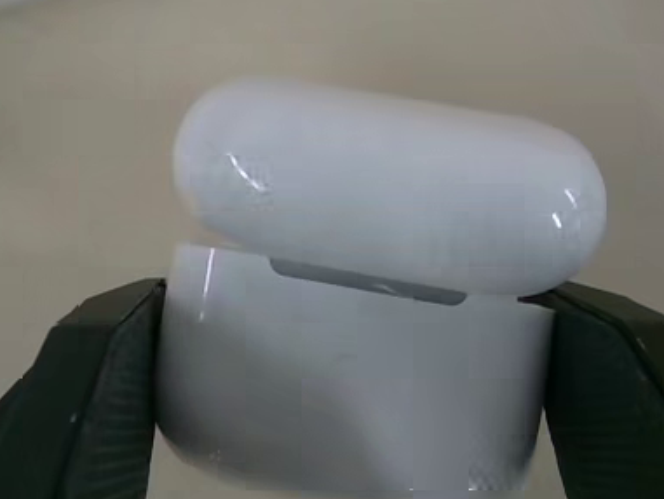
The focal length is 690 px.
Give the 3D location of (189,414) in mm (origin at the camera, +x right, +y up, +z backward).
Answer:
(-18, -20, -84)

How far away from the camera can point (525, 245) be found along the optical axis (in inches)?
3.02

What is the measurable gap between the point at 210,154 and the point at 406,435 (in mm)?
40

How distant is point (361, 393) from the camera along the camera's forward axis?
0.271 ft

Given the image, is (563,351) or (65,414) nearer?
(65,414)

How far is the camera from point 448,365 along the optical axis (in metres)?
0.08

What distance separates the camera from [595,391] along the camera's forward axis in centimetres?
8.0

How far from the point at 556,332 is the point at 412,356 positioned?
0.02m

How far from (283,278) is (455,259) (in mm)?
21

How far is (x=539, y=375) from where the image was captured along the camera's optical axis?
0.285 ft

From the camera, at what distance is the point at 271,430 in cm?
8.3

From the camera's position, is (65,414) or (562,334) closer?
(65,414)

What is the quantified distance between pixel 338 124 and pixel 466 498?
4.7 cm

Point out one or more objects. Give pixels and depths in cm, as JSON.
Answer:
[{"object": "white case", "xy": [389, 187], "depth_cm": 7.7}]

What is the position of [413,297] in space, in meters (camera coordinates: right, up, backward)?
(0.010, -0.006, -0.083)

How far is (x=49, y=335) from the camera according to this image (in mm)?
73

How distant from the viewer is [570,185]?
0.251 ft
